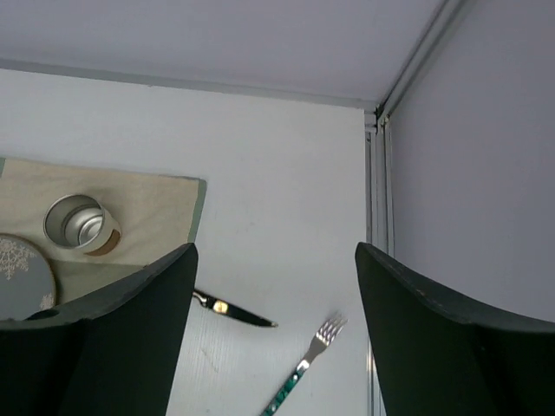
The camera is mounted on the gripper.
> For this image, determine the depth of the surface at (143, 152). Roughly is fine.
23 in
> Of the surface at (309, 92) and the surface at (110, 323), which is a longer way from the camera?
the surface at (309, 92)
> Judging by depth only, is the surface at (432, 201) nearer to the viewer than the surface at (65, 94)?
yes
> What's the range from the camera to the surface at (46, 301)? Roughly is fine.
19 in
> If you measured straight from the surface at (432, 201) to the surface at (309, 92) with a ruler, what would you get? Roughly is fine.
13 in
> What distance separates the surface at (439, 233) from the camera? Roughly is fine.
18 in
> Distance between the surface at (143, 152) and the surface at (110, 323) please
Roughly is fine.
22 in
